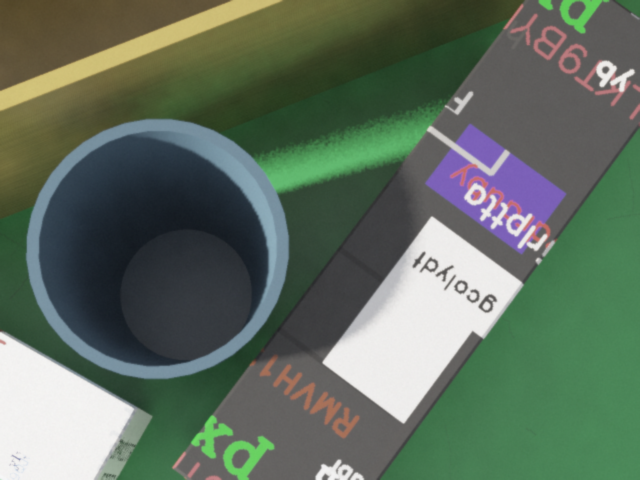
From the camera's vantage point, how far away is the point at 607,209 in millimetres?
578

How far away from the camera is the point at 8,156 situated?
507 mm

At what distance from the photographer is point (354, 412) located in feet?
1.57

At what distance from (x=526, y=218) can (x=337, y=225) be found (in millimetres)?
103

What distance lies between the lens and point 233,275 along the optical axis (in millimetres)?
571

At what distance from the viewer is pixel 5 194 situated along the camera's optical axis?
1.800ft

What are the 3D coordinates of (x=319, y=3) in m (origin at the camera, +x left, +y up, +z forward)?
(0.000, 0.060, 0.481)

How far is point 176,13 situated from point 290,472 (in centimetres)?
17.1

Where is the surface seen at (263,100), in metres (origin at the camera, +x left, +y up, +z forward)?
(0.017, 0.042, 0.563)

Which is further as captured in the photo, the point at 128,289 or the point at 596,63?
the point at 128,289

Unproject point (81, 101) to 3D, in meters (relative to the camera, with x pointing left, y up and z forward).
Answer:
(0.061, 0.035, 0.482)

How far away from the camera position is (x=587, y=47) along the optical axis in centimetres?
49.3

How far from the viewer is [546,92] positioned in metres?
0.49

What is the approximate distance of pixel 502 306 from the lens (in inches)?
19.03

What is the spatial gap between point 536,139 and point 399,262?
1.89 inches

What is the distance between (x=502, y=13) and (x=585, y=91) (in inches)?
3.58

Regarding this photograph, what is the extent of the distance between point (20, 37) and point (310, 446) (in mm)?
180

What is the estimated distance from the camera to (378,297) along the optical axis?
484 mm

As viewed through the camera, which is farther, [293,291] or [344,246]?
[293,291]

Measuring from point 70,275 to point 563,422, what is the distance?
16.1 cm
